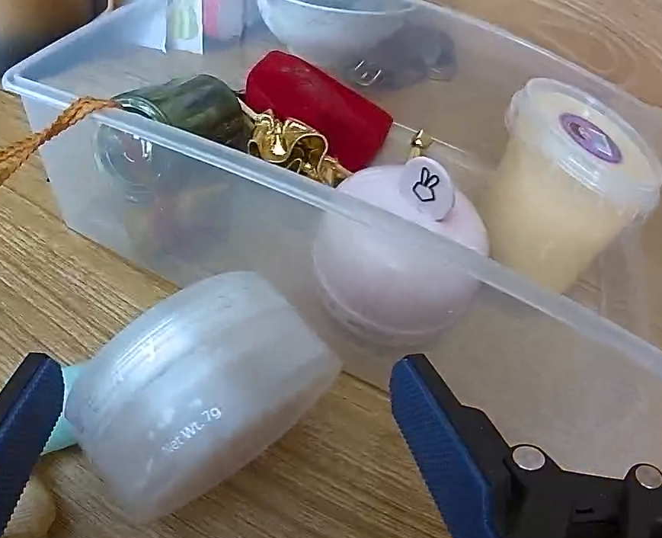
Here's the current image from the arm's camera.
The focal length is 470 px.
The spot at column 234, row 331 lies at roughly 0.093 m from the camera.
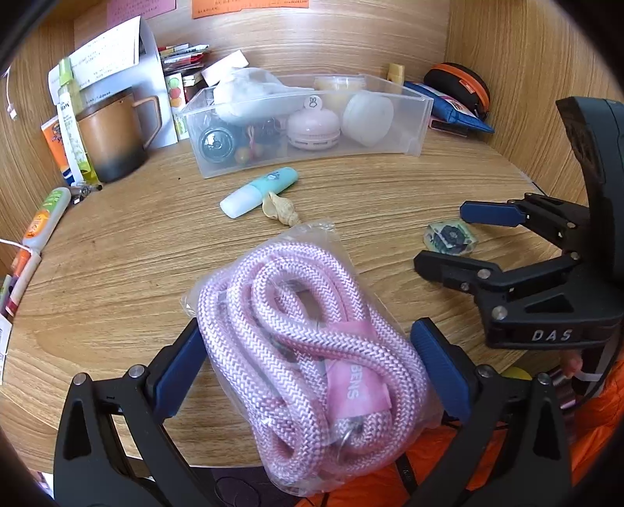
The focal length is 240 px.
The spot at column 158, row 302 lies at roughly 0.125 m from the camera.
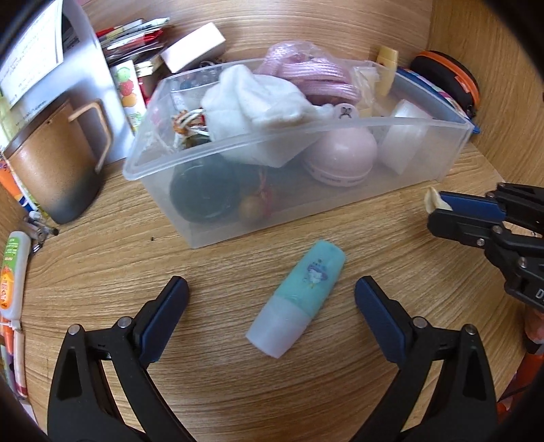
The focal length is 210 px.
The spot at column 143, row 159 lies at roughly 0.082 m from the camera.
